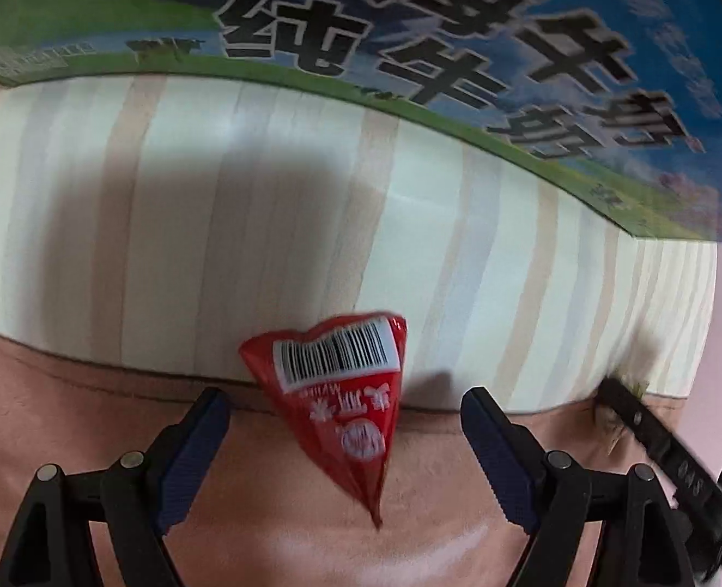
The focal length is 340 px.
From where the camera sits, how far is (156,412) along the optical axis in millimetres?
100

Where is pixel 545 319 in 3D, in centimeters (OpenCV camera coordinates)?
(7.9, 1.1, 12.8)

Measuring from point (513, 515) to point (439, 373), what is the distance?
6.1cm

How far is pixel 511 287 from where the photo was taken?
0.121 meters

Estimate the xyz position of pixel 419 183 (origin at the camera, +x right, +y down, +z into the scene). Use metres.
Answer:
(0.019, -0.035, 0.104)

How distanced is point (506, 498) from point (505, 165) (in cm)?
11.0

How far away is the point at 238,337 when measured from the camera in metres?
0.102

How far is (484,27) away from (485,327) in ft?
0.331

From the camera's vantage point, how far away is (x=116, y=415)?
95 mm

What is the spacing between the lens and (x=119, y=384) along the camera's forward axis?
9.6 cm

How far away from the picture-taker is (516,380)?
13.1cm

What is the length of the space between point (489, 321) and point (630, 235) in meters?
0.111

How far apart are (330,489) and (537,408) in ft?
0.333

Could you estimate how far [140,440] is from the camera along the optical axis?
3.85 inches

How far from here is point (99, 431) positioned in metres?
0.093

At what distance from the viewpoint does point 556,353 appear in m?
0.134

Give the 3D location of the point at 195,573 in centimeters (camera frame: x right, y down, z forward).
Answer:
(-7.5, 12.9, 10.1)

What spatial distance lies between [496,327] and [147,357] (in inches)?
5.01
